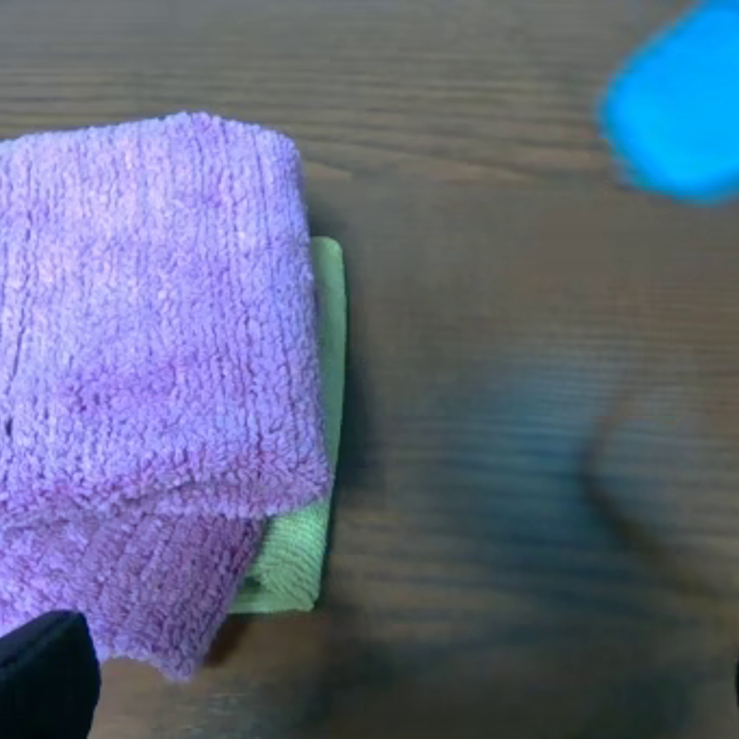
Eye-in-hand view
From the camera's view, does the purple cloth at (x=16, y=397) sit to the right or to the left of the green cloth at (x=280, y=588)?

left

Regarding the picture, is the green cloth at (x=280, y=588) down or up from the purple cloth at (x=16, y=397)?

down

